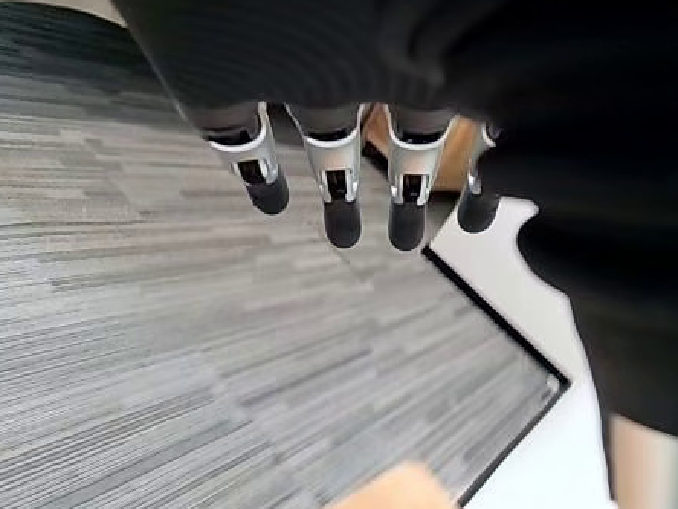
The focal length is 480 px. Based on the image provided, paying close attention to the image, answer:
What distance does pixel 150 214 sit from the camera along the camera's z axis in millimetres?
929

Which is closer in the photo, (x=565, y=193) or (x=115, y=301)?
(x=565, y=193)

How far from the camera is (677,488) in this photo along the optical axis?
0.066 metres

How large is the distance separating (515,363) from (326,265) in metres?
0.509

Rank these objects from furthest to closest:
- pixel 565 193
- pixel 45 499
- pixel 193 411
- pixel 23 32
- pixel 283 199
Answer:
1. pixel 23 32
2. pixel 193 411
3. pixel 45 499
4. pixel 283 199
5. pixel 565 193

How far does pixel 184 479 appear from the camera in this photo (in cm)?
59.8

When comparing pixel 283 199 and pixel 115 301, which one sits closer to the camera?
pixel 283 199

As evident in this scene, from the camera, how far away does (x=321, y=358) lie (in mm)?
850

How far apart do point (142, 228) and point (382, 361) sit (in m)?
0.500

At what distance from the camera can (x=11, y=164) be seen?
34.35 inches

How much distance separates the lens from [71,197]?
876 mm

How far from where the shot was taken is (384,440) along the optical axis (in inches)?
30.61

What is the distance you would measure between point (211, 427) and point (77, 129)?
673mm

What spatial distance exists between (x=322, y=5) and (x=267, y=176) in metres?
0.097

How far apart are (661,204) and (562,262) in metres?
0.015

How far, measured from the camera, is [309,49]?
0.075 metres

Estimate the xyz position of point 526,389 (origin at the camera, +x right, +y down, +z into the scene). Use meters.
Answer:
(0.433, 0.310, 1.040)

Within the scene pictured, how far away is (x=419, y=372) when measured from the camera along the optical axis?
933 mm

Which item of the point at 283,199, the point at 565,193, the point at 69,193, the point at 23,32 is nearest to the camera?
the point at 565,193

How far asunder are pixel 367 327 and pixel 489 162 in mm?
907

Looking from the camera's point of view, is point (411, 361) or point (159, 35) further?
point (411, 361)

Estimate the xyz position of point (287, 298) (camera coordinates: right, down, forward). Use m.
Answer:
(-0.096, 0.087, 0.922)

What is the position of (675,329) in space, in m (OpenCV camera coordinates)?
(0.042, 0.009, 0.056)
